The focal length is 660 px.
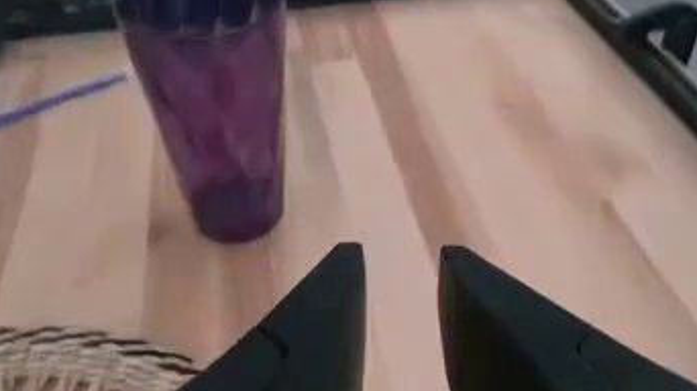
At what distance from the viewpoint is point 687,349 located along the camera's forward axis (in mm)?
360

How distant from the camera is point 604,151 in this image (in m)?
0.481

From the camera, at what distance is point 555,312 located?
0.263 ft

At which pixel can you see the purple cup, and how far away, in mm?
(212, 94), 340 mm

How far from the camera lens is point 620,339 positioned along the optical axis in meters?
0.366

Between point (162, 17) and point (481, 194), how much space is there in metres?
0.236

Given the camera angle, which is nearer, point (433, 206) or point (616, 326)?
point (616, 326)

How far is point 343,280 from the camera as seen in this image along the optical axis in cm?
9.0

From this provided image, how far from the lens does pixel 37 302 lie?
39.3 cm

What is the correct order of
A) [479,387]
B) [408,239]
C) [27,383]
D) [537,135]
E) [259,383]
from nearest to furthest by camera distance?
[259,383] → [479,387] → [27,383] → [408,239] → [537,135]

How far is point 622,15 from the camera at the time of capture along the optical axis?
586 millimetres

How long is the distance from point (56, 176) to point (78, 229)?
2.53 inches

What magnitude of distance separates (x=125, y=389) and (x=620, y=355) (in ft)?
1.063

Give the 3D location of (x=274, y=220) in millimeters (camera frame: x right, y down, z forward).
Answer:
(-48, 16, 429)

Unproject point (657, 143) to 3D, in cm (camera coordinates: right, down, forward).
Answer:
(22.8, -3.9, 48.7)

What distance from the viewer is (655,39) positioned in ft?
1.855

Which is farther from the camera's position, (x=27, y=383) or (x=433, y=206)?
(x=433, y=206)

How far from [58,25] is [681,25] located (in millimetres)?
572
